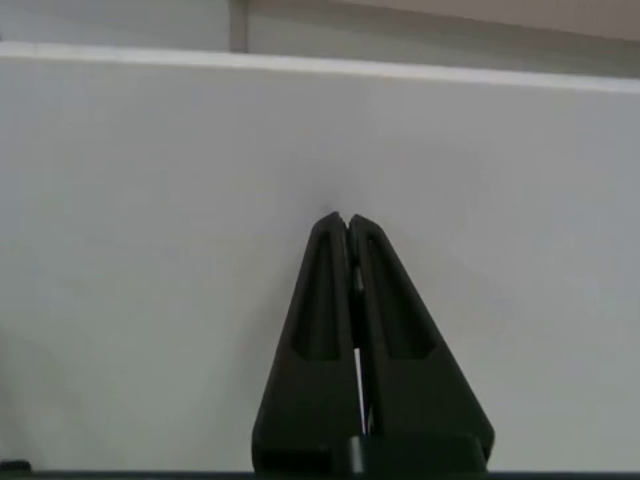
- Which one is closer to the lens, pixel (x=487, y=55) or pixel (x=591, y=43), in this image? Tell me briefly.
- Checking pixel (x=487, y=55) against pixel (x=591, y=43), the one with less depth is pixel (x=591, y=43).
- Compare pixel (x=556, y=38) with pixel (x=335, y=40): which one is closer to the camera? Tell me briefly.
- Between pixel (x=335, y=40) and pixel (x=556, y=38), the nearer to the camera turns out to be pixel (x=556, y=38).
- what is distance of pixel (x=384, y=24) to the camera
Answer in m. Tell me briefly.
- The camera sees pixel (x=384, y=24) at a depth of 0.250 metres.
- Which is at a greater distance from the camera, pixel (x=258, y=31) or pixel (x=560, y=43)? Tell me briefly.
- Between pixel (x=560, y=43) and pixel (x=258, y=31), the one that lies farther from the camera is pixel (x=258, y=31).
- So how far is pixel (x=487, y=55) from pixel (x=384, y=24) (m)? Tell me briefly.
- A straight line from pixel (x=487, y=55) to pixel (x=384, y=24) would be 0.063 metres long.
